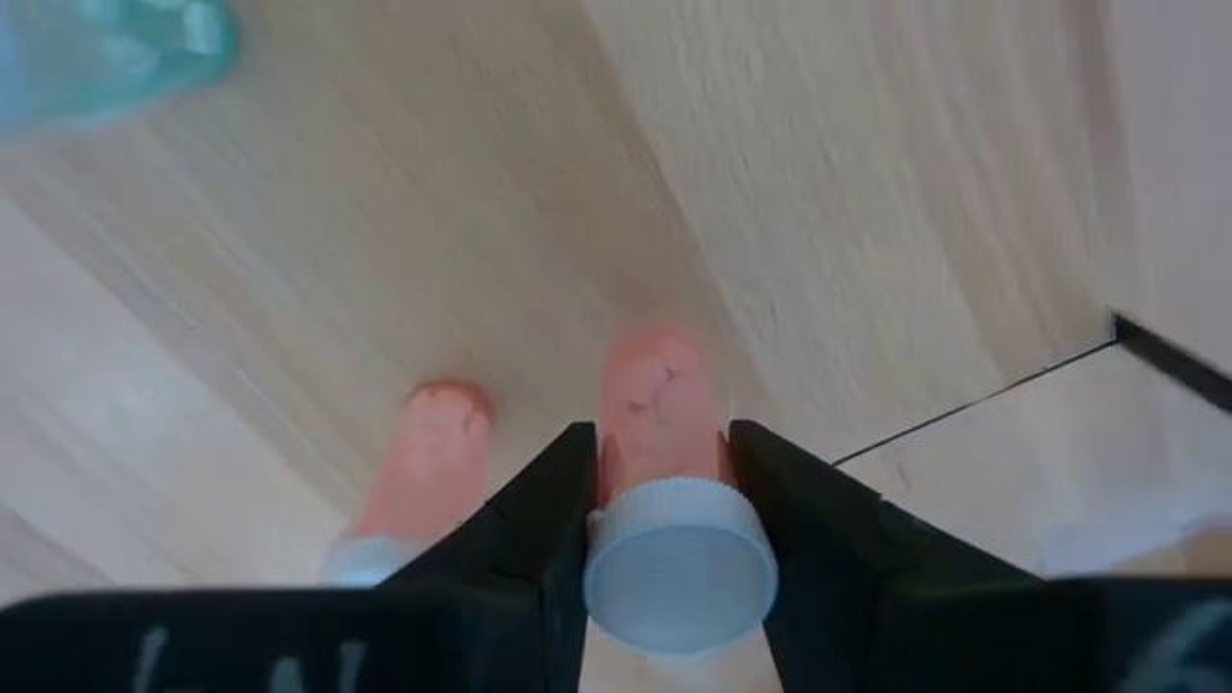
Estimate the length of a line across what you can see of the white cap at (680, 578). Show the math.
True size ≈ 2.4 cm
Edges: (680, 478), (680, 653)
Size in pixels = 653 − 478 = 175 px
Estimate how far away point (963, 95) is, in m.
0.129
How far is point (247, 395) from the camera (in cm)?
20.3
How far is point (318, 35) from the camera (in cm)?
11.6
